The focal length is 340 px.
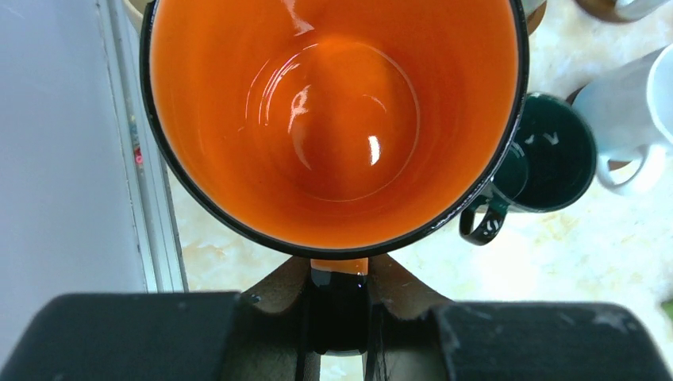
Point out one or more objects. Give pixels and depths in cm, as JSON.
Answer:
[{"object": "small orange-red cup", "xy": [332, 119], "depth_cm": 14.3}, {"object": "wall rail", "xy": [147, 206], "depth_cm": 33.5}]

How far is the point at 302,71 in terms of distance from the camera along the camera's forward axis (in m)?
0.140

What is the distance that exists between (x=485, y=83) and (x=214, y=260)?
292 mm

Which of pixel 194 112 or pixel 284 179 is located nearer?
pixel 194 112

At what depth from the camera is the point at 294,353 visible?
70 mm

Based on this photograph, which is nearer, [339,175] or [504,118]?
[504,118]

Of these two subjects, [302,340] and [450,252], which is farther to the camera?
[450,252]

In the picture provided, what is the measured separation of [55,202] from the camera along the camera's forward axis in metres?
0.256

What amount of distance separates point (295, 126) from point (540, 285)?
12.15 inches

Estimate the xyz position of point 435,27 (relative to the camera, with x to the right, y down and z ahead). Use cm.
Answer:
(3.0, -5.2, 10.8)

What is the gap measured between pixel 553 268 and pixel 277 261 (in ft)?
0.883

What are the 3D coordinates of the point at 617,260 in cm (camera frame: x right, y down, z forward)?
(27.4, 7.0, 33.8)

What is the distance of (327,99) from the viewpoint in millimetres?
143

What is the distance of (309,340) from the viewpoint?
0.100m

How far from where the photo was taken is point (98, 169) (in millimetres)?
309

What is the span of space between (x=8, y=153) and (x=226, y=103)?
8.52 inches

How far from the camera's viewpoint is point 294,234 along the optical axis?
0.289ft

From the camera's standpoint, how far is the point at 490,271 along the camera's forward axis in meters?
0.331
